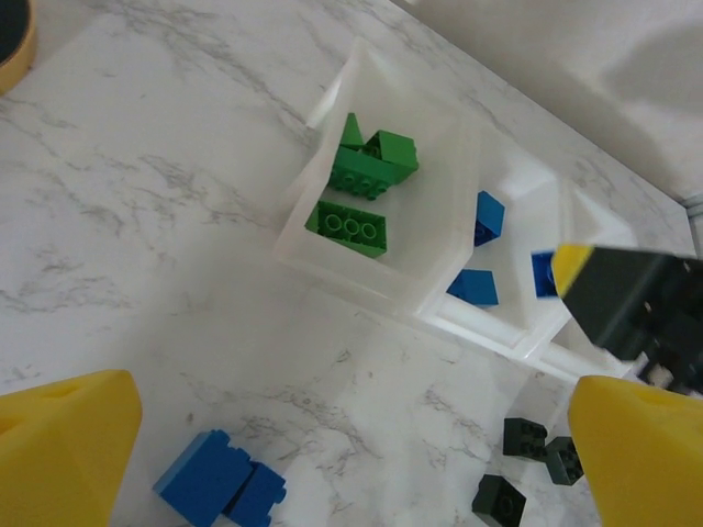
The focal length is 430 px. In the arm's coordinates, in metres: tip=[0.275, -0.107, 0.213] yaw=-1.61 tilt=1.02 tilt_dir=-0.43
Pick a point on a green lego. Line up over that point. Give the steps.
Green lego: pixel (359, 175)
Spot straight below the gripper: (176, 420)
Offset right in the picture ~ 0.107 m
Offset up in the picture ~ 0.190 m
Picture right, in the arm's axes = (cos(yaw), sin(yaw)) = (cos(-1.61), sin(-1.61)) = (-0.039, -0.999)
Picture up, in the arm's axes = (-sin(yaw), cos(yaw)) = (0.999, -0.039)
Move = offset right * picture right + offset up * picture up = 0.107 * (-0.039, -0.999) + 0.190 * (0.999, -0.039) = (0.186, -0.114) m
Goal = tip + move = (0.275, -0.107) + (0.186, -0.114) = (0.461, -0.221) m
Length of the move = sqrt(0.186**2 + (-0.114)**2) = 0.218 m
Lined up before the move (within 0.02 m)? 0.218 >= 0.02, so no
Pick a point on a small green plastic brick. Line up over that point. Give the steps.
Small green plastic brick: pixel (353, 139)
Spot straight below the gripper: (176, 420)
Offset right in the picture ~ 0.098 m
Offset up in the picture ~ 0.221 m
Picture right, in the arm's axes = (cos(yaw), sin(yaw)) = (cos(-1.61), sin(-1.61)) = (-0.039, -0.999)
Picture up, in the arm's axes = (-sin(yaw), cos(yaw)) = (0.999, -0.039)
Move = offset right * picture right + offset up * picture up = 0.098 * (-0.039, -0.999) + 0.221 * (0.999, -0.039) = (0.217, -0.107) m
Goal = tip + move = (0.275, -0.107) + (0.217, -0.107) = (0.492, -0.214) m
Length of the move = sqrt(0.217**2 + (-0.107)**2) = 0.242 m
Lined up before the move (within 0.02 m)? 0.242 >= 0.02, so no
